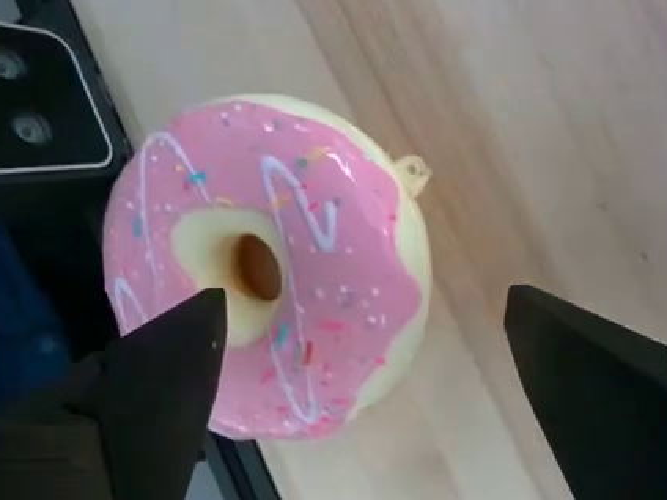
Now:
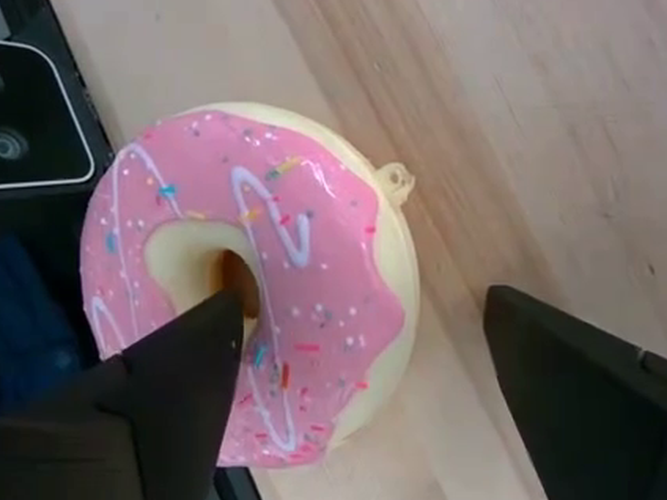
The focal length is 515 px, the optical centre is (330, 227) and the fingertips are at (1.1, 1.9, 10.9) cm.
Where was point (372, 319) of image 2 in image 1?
[392, 299]
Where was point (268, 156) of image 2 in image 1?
[296, 146]
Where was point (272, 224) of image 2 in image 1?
[301, 210]
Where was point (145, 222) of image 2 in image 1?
[172, 207]
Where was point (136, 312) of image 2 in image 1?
[159, 292]
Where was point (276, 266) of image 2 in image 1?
[302, 250]
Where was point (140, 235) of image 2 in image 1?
[167, 219]
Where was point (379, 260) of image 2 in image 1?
[400, 245]
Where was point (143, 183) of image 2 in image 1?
[172, 169]
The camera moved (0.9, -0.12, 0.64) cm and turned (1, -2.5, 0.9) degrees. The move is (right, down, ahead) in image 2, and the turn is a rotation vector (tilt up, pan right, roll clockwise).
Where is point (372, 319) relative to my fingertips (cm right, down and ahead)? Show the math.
Match in image 1: (392, 299)
Lens distortion: small
Corrected for the turn = (392, 299) rotated by (-1, 2.5, -0.9) degrees = (416, 308)
Disparity in x = 416 - 372 = 44 px
Pixels from centre = 416 - 330 = 86 px
Depth = (focal length · move right - pixels from centre · move ahead) / disparity = (515 · 0.9 - 86 · 0.64) / 44 = (463.5 - 55.04) / 44 = 408.46 / 44 = 9.3 cm
Right of the camera = (x - centre x) · depth / focal length = (372 - 330) · 9.3 / 515 = 0.8 cm
Down from the camera = (y - centre y) · depth / focal length = (319 - 227) · 9.3 / 515 = 1.7 cm
From the fingertips = (right, down, depth) - fingertips = (0.8, 1.7, 9.3) - (1.1, 1.9, 10.9) = (-0.3, -0.2, -1.6) cm
If I closed now, would that point be between the fingertips? yes
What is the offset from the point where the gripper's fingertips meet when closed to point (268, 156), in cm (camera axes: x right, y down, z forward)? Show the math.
Match in image 1: (296, 146)
Lens distortion: small
Corrected for the turn = (296, 146) rotated by (-1, 2.5, -0.9) degrees = (317, 156)
Disparity in x = 317 - 268 = 49 px
Pixels from centre = 317 - 330 = -13 px
Depth = (focal length · move right - pixels from centre · move ahead) / disparity = (515 · 0.9 - (-13) · 0.64) / 49 = (463.5 - (-8.32)) / 49 = 471.82 / 49 = 9.6 cm
Right of the camera = (x - centre x) · depth / focal length = (268 - 330) · 9.6 / 515 = -1.2 cm
Down from the camera = (y - centre y) · depth / focal length = (156 - 227) · 9.6 / 515 = -1.3 cm
From the fingertips = (right, down, depth) - fingertips = (-1.2, -1.3, 9.6) - (1.1, 1.9, 10.9) = (-2.3, -3.2, -1.3) cm
If I closed now, would that point be between the fingertips? no
